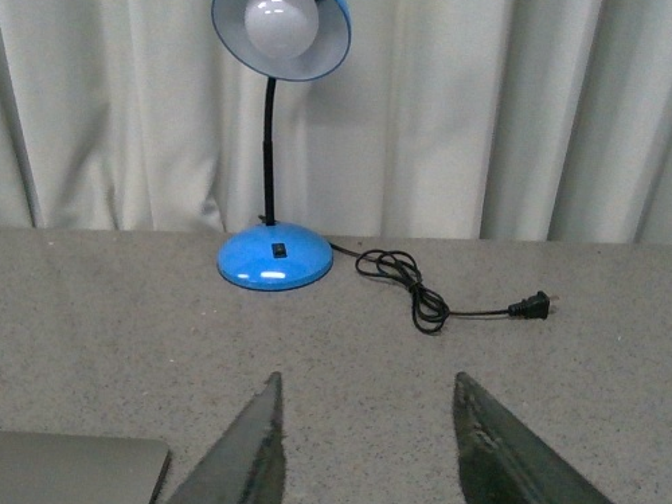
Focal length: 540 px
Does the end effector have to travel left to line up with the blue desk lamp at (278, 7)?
yes
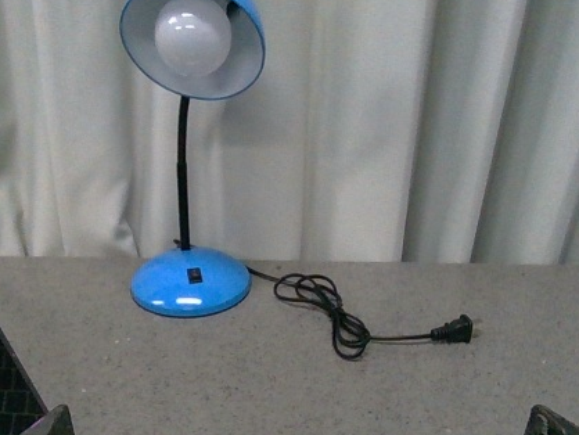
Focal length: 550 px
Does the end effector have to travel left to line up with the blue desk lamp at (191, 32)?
yes
